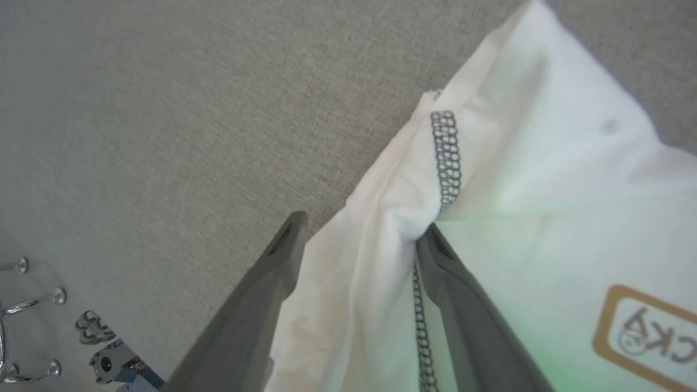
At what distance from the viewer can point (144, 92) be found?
0.482ft

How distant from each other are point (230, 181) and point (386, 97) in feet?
0.275

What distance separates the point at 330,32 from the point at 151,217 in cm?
13.5

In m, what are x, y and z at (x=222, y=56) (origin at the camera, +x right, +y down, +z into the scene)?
(-0.064, -0.071, 0.135)

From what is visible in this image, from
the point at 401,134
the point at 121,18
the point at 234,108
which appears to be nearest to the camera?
the point at 401,134

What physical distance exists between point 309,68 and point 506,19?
0.085 m

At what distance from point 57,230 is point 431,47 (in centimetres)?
24.7

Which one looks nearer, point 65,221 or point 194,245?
point 194,245

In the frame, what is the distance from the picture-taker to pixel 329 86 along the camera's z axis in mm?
121

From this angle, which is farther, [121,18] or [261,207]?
[121,18]

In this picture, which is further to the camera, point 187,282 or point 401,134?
point 187,282

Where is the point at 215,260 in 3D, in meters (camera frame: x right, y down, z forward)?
(-0.066, 0.033, 0.133)

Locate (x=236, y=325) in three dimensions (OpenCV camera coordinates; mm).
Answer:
(-27, 32, 64)

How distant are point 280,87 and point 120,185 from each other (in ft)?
0.369

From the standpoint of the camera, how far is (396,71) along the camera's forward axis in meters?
0.114

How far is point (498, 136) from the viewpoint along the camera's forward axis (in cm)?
10.3

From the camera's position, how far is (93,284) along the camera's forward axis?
6.22 inches

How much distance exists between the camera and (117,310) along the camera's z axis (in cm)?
15.3

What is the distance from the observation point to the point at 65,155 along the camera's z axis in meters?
0.165

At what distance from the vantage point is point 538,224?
10.1cm

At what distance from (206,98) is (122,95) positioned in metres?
0.061

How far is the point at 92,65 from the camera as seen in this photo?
16.1 cm

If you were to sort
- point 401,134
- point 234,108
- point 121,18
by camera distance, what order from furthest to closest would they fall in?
point 121,18, point 234,108, point 401,134
